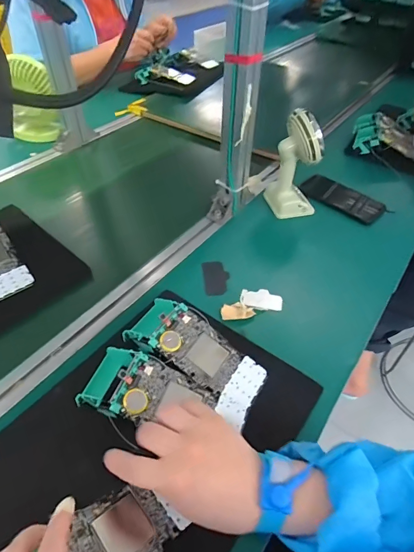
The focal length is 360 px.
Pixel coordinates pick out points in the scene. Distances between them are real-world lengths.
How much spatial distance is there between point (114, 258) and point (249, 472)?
48.7 cm

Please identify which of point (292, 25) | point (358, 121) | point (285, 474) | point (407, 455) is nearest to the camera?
point (285, 474)

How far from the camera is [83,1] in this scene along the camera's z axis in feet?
3.33

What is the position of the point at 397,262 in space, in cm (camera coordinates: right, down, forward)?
(31.9, -2.3, 60.4)

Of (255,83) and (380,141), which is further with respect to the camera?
(380,141)

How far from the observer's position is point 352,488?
0.29 meters

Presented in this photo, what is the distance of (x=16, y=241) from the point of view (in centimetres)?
58.8

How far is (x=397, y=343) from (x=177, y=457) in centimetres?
119.9

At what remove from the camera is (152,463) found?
0.29 m

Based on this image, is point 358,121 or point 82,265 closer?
point 82,265

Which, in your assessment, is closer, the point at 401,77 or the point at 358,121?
the point at 358,121

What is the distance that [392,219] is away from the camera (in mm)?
660

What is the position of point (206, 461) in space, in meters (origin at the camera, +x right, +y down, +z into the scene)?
(-0.001, 0.145, 0.283)

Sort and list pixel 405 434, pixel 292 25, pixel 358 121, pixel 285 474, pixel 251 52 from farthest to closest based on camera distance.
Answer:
pixel 292 25 > pixel 405 434 > pixel 358 121 > pixel 251 52 > pixel 285 474

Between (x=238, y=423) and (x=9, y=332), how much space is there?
1.190ft

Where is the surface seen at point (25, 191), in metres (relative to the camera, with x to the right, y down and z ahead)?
(-0.422, -0.197, 0.840)

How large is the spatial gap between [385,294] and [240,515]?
404mm

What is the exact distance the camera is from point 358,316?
54.9 centimetres

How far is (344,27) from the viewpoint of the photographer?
1.60m

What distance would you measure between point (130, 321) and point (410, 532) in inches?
14.41

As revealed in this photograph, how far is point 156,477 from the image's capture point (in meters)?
0.28

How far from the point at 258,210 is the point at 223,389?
379 millimetres

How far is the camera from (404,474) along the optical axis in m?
0.32
